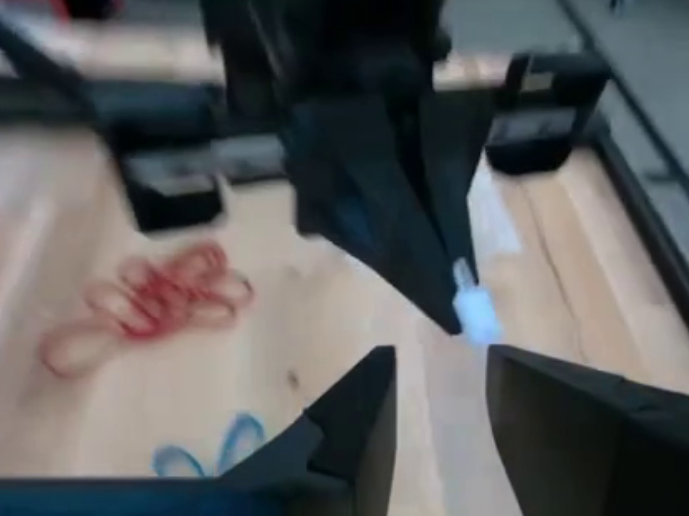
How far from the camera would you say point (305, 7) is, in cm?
20.0cm.
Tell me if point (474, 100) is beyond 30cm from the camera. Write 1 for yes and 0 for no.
0
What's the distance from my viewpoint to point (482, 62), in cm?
68.9cm.
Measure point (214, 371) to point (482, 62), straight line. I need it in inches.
20.9in.
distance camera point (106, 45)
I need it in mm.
632mm.
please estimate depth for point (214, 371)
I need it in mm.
373mm.
